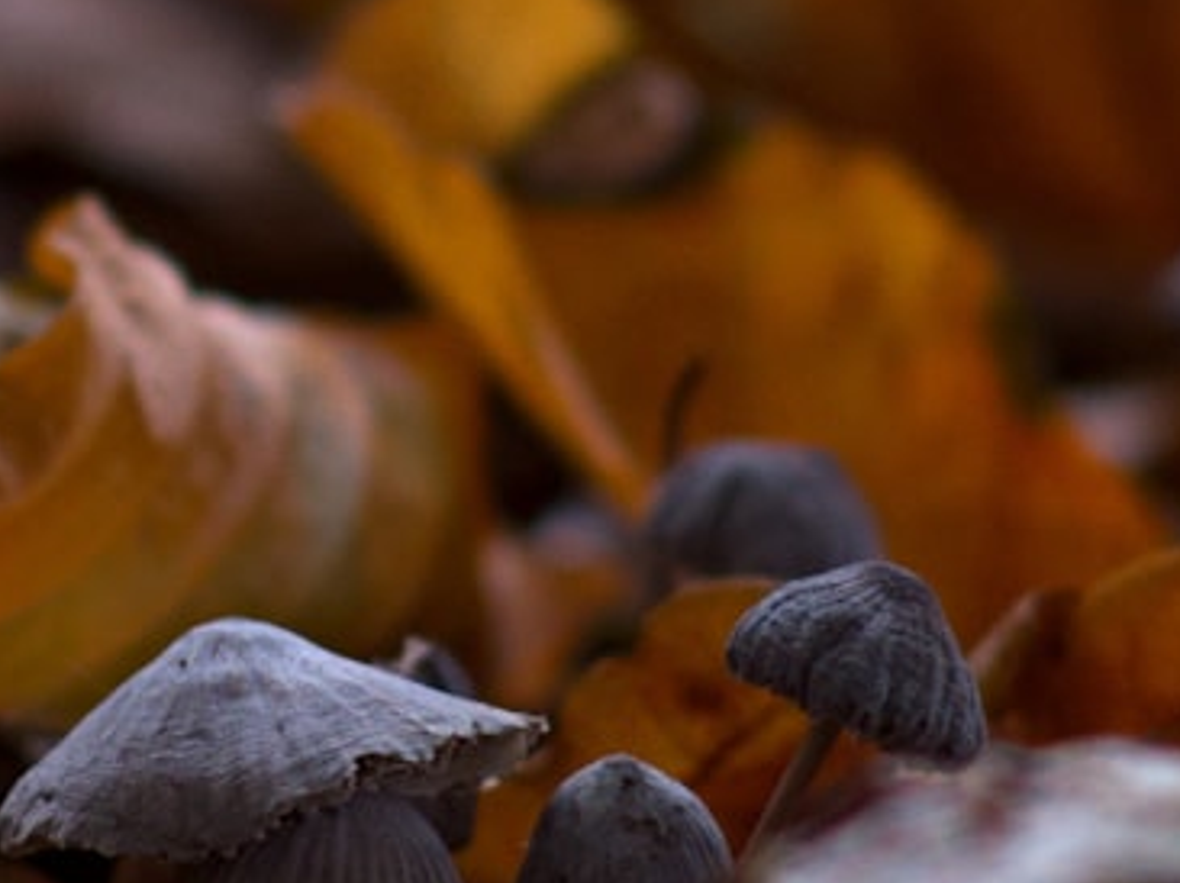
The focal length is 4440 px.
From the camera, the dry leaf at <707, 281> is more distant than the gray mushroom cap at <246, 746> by 0.064m.
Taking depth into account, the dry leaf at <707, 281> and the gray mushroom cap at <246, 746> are 0.071m apart.
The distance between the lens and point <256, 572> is 0.205m.
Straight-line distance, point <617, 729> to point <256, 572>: 0.019m.
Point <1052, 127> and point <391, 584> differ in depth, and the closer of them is point <391, 584>.
